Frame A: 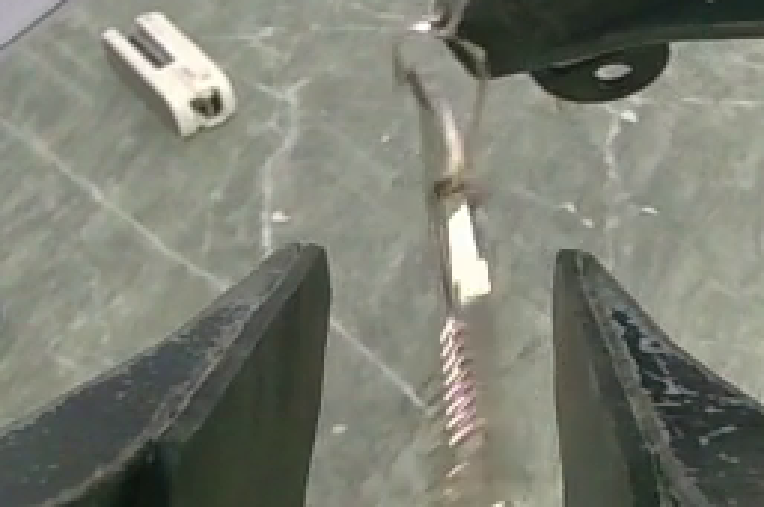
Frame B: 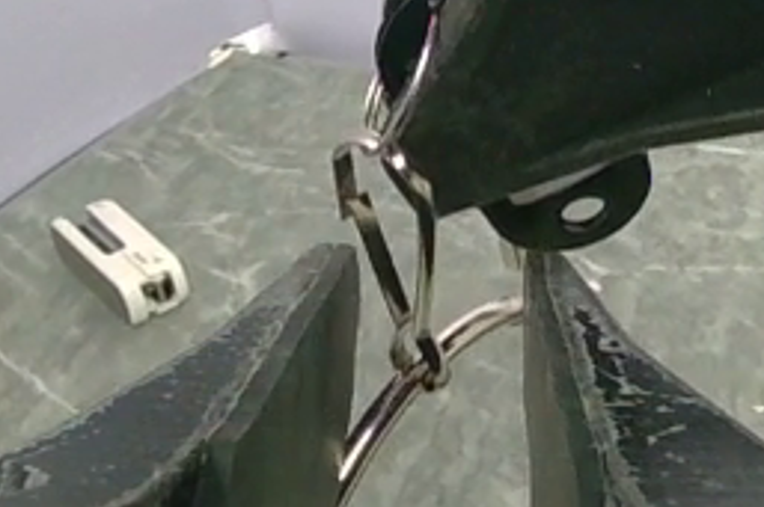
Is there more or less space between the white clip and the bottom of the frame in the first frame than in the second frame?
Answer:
more
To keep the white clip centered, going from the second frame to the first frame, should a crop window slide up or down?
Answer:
up
